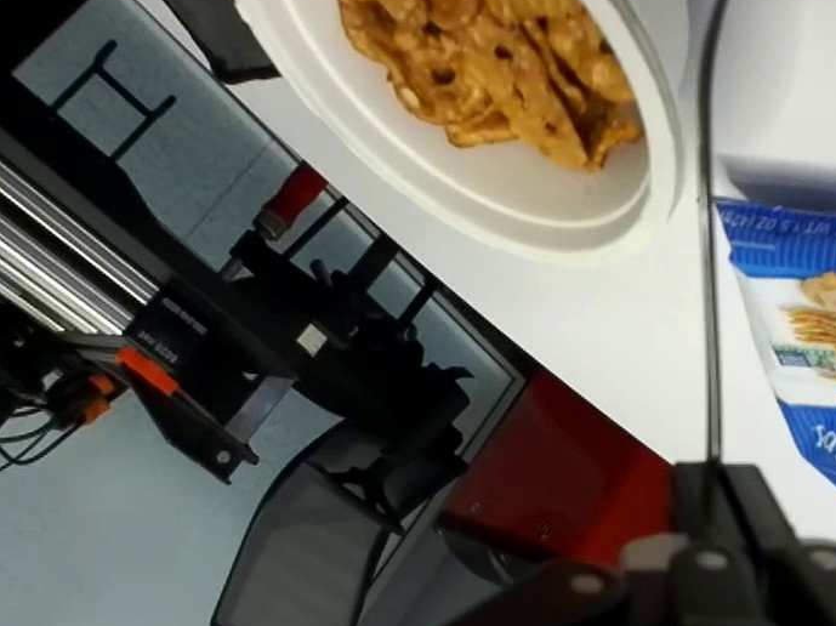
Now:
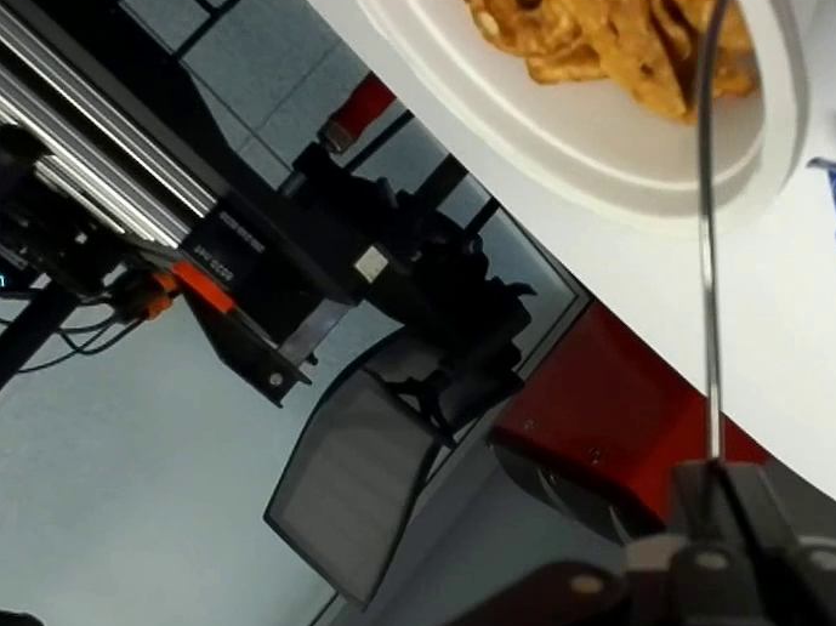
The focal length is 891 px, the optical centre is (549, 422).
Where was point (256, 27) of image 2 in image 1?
[181, 141]
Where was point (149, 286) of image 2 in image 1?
[86, 390]
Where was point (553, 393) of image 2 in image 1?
[497, 473]
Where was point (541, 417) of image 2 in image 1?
[487, 499]
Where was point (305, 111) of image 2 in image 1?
[232, 216]
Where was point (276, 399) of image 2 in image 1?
[224, 476]
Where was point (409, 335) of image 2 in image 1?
[349, 427]
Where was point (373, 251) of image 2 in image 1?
[312, 328]
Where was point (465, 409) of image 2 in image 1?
[411, 494]
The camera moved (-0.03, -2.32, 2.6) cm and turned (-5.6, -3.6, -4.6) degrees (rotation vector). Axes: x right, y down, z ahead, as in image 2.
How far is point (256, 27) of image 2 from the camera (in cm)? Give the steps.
In image 1: (181, 141)
Lens distortion: small
Corrected for the turn = (181, 141) rotated by (5.6, 3.6, 4.6) degrees = (260, 23)
Disparity in x = 260 - 256 = 4 px, too small to triangulate
Depth by eye ≈ 215.8 cm
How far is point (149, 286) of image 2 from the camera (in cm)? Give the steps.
In image 1: (86, 390)
Lens distortion: small
Corrected for the turn = (86, 390) rotated by (5.6, 3.6, 4.6) degrees = (158, 270)
Disparity in y = 270 - 286 = -16 px
Pixels from centre = 270 - 422 = -152 px
Depth = (focal length * move down - pixels from centre * move ahead) / disparity = (891 * (-2.32) - (-152) * 2.6) / (-16) = (-2067.12 - (-395.2)) / (-16) = -1671.92 / (-16) = 104.5 cm
